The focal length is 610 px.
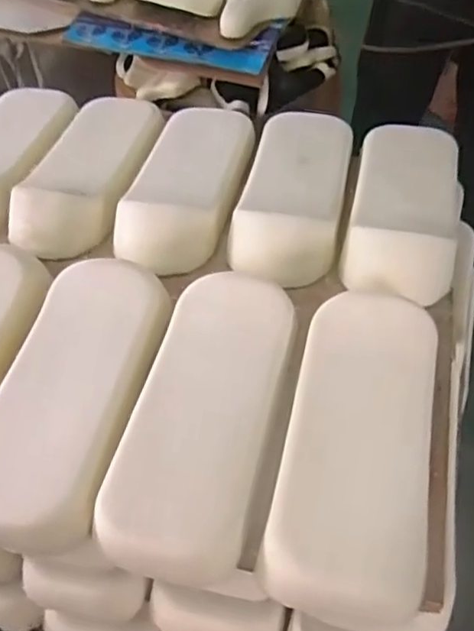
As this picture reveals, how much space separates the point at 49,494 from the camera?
2.052ft

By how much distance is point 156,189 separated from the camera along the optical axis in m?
0.960

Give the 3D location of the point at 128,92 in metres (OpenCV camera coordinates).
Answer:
(-0.254, -0.517, 1.469)

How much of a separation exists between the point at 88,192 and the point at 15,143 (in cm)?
17.8

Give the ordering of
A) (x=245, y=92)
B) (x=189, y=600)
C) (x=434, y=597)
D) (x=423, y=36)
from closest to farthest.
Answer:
(x=434, y=597) → (x=189, y=600) → (x=423, y=36) → (x=245, y=92)

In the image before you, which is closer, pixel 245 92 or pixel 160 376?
pixel 160 376

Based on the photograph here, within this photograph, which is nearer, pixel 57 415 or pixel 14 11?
pixel 57 415

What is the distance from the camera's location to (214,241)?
0.947m

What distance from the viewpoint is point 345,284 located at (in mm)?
879

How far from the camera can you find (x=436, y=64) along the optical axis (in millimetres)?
1302

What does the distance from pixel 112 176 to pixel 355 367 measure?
0.549 metres

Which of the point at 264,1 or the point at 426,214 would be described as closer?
the point at 426,214

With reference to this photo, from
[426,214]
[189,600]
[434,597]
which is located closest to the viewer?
[434,597]

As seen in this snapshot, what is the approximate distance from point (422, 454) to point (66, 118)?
862mm

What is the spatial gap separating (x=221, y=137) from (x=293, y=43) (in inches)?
19.21

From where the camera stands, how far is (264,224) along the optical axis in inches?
35.71

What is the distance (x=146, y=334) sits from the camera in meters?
0.775

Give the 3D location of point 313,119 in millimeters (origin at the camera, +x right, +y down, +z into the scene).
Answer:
(132, -339, 1106)

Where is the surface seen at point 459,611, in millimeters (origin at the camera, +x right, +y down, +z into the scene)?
(439, 584, 1186)

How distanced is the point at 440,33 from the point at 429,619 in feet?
3.326

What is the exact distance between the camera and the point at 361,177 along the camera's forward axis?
1012 mm

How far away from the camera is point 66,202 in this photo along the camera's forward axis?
0.962 meters

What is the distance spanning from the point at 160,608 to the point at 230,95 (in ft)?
3.415
